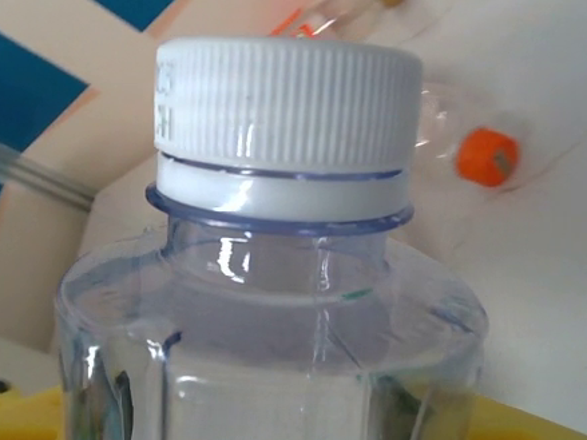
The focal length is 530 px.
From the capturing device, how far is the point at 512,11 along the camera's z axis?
0.36 meters

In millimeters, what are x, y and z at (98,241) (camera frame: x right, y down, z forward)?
(-286, 31, 747)

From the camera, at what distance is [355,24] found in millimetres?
463

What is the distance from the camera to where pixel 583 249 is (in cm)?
26.5

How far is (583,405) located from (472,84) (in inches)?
8.14

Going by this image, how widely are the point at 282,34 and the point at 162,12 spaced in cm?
13.9

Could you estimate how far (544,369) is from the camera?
10.03 inches

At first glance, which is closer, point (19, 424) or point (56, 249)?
point (19, 424)

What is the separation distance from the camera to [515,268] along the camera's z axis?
0.28 metres

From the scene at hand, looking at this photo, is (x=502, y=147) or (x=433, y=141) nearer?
(x=502, y=147)

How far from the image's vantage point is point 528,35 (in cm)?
33.9

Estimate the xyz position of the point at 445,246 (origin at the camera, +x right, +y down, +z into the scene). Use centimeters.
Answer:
(9.0, 1.6, 32.0)

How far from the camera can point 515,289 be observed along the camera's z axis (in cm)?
28.1

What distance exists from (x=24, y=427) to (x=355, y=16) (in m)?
0.45

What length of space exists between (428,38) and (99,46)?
1.169 feet

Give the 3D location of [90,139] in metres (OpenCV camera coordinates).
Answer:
(-0.290, -0.115, 0.724)

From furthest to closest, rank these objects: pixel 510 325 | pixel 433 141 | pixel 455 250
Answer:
pixel 433 141 → pixel 455 250 → pixel 510 325

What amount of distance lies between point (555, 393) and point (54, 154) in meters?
0.74

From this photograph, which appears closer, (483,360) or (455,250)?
(483,360)

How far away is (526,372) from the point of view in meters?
0.26

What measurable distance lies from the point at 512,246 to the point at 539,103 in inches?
3.48

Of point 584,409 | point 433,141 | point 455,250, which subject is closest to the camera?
point 584,409

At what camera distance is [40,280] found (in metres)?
0.79
